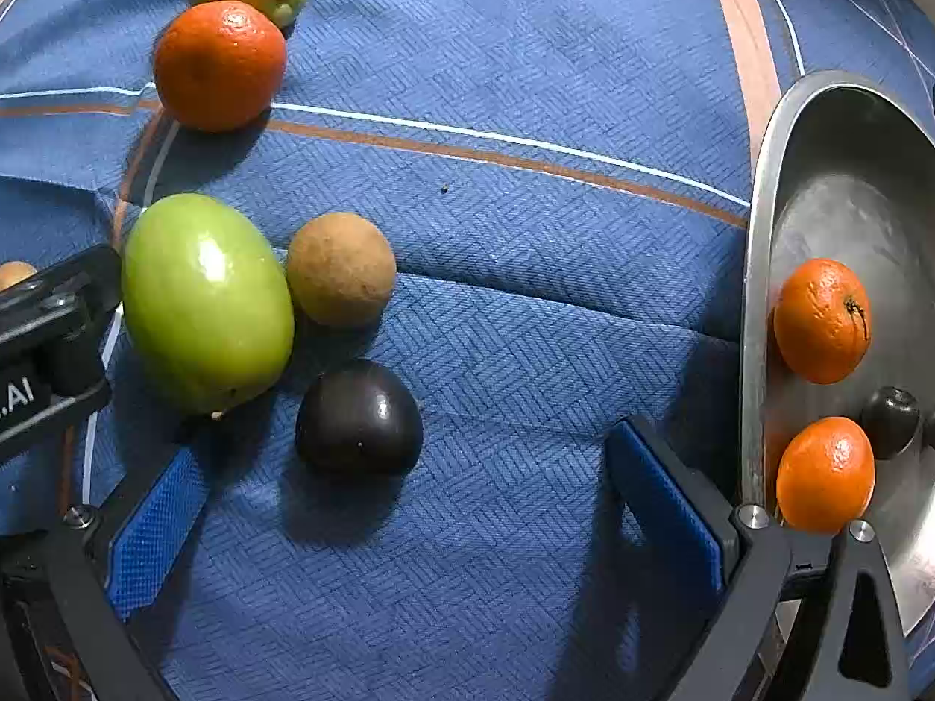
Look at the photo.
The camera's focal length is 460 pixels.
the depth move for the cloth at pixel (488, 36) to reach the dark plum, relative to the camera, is closer
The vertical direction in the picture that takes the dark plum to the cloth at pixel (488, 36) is up.
